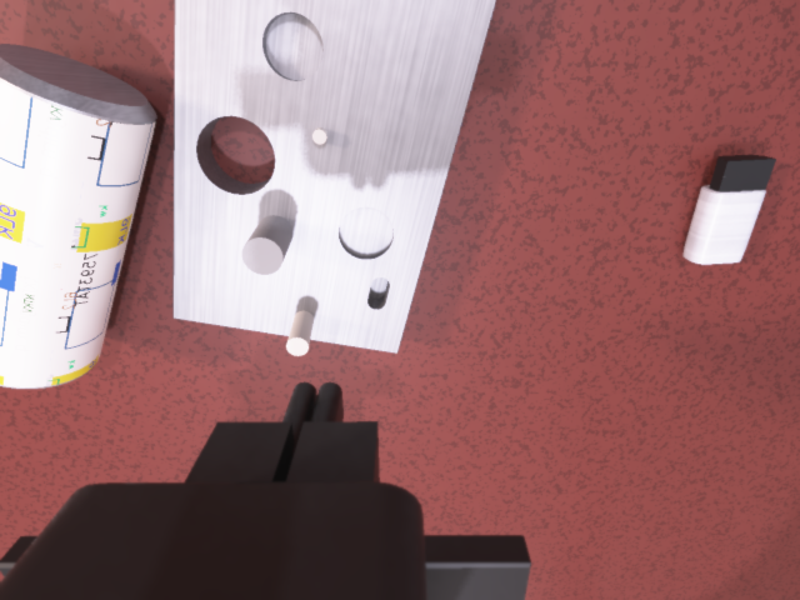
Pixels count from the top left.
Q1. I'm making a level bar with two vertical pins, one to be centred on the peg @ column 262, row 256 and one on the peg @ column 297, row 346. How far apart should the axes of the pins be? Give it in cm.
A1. 4.6 centimetres.

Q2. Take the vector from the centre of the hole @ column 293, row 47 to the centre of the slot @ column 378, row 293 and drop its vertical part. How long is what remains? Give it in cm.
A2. 10.9 centimetres.

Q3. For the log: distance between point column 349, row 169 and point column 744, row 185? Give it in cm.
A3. 18.5 centimetres.

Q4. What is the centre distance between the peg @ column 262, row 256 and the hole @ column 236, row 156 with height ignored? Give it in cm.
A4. 3.5 centimetres.

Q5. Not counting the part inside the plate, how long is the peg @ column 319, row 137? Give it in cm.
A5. 0.6 centimetres.

